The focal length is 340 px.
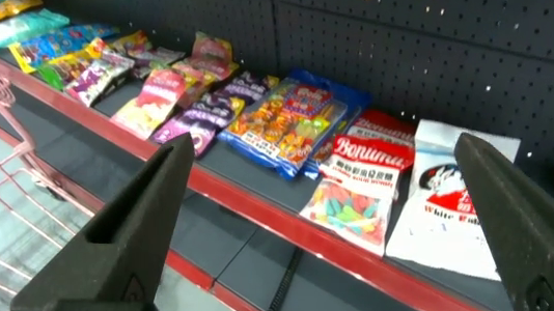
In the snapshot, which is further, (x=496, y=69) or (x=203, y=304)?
(x=203, y=304)

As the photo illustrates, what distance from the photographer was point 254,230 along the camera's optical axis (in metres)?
0.97

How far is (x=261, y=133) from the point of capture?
0.58 m

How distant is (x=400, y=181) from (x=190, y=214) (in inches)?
27.29

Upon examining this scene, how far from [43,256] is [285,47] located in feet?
3.27

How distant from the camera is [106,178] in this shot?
1150 mm

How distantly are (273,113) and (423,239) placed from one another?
0.33 metres

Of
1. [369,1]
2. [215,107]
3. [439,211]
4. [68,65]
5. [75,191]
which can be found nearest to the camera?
[439,211]

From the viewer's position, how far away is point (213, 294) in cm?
89.9

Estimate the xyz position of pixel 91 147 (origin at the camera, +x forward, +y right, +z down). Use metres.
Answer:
(1.246, -0.650, -0.027)

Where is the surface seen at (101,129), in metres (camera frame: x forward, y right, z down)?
(0.724, -0.359, -0.054)

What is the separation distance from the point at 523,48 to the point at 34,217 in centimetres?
142.0

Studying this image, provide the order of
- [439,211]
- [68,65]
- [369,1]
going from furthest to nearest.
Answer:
[68,65] → [369,1] → [439,211]

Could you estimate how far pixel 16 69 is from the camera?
0.87 meters

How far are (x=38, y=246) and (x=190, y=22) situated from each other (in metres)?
0.86

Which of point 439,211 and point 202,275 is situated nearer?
point 439,211

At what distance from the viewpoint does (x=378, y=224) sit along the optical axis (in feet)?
1.50

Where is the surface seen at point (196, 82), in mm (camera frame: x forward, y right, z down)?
(718, -164, -150)

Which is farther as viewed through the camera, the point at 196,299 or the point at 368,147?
the point at 196,299

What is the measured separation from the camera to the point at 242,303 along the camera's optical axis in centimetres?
84.2

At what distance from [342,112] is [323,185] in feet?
0.56

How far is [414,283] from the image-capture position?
1.401ft

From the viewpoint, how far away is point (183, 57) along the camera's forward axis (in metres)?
0.87
